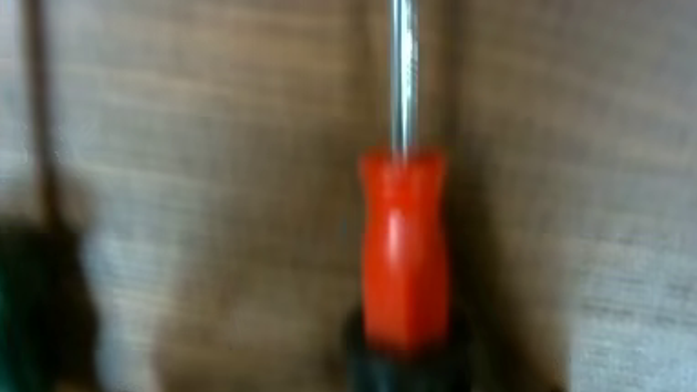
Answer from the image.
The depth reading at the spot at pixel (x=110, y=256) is 0.089 m.
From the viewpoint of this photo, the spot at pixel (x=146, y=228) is 0.087 m away.
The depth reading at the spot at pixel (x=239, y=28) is 0.075 m.
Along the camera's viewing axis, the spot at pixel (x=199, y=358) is 0.095 m out.
